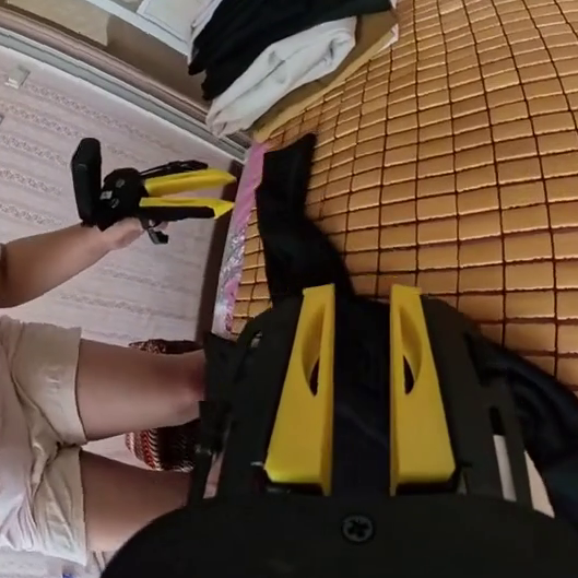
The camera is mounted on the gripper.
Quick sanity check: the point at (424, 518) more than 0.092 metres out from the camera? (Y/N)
N

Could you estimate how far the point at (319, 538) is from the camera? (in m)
0.043 metres

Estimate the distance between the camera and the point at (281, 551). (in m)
0.042 metres

